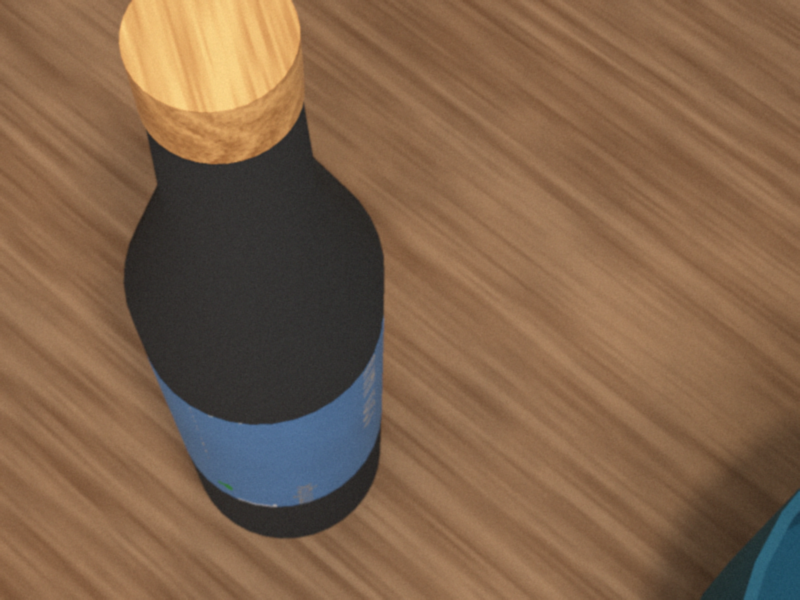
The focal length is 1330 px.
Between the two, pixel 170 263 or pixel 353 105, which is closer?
pixel 170 263

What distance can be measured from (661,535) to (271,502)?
0.129 m

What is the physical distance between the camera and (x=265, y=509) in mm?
389

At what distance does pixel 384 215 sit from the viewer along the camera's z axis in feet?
1.534

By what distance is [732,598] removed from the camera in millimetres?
339

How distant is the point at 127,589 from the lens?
1.357 ft

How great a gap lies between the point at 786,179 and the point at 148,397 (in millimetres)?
237

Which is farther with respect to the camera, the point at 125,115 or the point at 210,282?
the point at 125,115

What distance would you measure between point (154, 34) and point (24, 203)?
0.262 m

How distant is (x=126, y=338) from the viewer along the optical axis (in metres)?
0.447

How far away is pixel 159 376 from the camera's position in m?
0.318

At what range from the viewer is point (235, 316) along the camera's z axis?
276mm

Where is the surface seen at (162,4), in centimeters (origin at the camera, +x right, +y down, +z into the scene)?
(-4.0, -5.0, 22.3)

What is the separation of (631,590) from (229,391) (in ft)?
0.587

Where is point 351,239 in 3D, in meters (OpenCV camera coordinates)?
(-0.010, -0.013, 0.288)

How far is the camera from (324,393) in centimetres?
31.0
